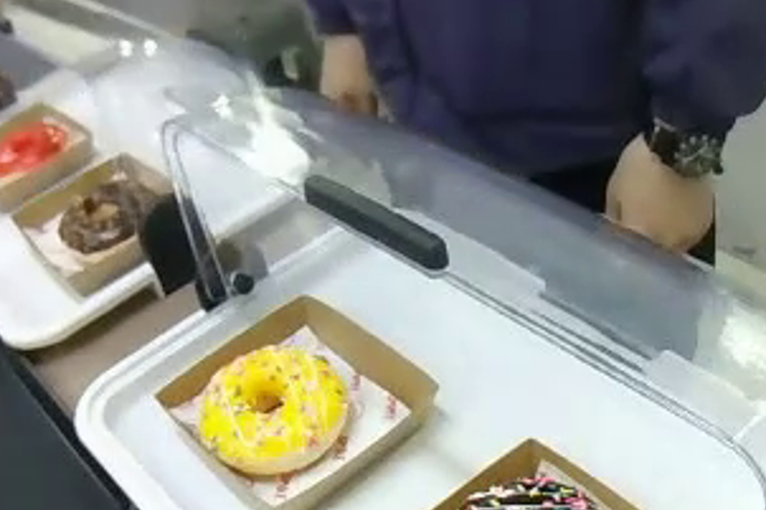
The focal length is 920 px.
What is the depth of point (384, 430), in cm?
56.4
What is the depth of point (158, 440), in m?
0.589
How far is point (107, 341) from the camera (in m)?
0.685
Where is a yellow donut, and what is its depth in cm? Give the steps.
Pixel: (270, 407)
Opposite edges: (201, 412), (346, 412)
Apparent size = 346 − 201 = 145 px
Physical size ≈ 9.0 cm
Distance = focal length × physical size ÷ apparent size = 920 × 9.0 ÷ 145 = 57.1 cm
